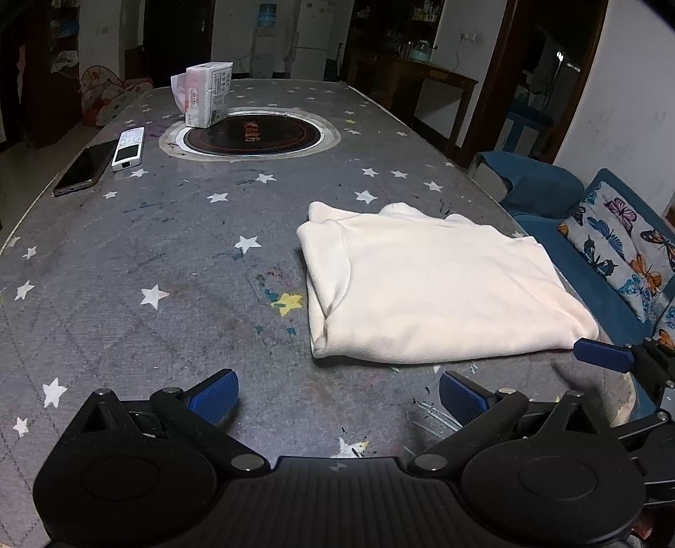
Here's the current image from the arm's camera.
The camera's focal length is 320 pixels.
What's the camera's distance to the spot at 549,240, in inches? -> 41.2 inches or so.
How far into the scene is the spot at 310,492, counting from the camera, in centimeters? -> About 5.1 centimeters from the camera.
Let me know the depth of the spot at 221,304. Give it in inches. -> Roughly 8.5 inches.
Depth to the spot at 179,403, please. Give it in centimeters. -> Maybe 8.6 centimeters.
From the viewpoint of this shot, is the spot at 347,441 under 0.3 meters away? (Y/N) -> Y
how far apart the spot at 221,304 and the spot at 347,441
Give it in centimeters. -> About 12.9 centimeters apart.
